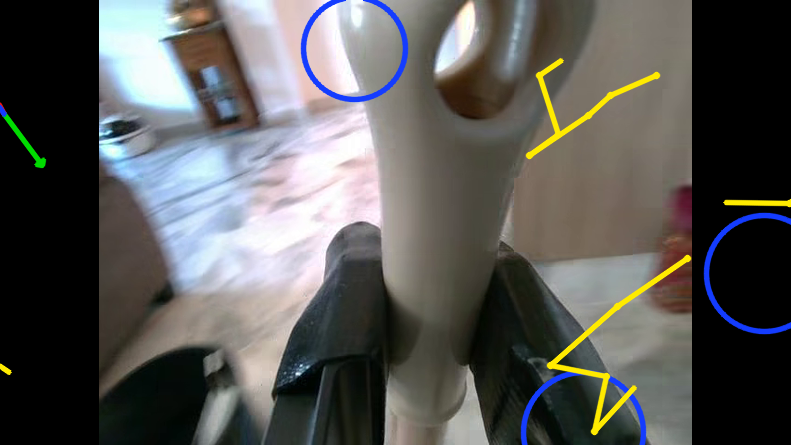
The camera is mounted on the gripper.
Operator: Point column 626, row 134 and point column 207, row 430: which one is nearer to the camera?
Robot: point column 207, row 430
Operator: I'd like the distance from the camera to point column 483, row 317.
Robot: 7.8 cm
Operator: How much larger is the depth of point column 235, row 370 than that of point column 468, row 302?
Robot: 58.1 cm
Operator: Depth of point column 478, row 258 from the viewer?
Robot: 6.4 cm
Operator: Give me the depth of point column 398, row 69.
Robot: 6.8 cm
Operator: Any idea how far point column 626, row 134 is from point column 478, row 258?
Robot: 94.6 cm
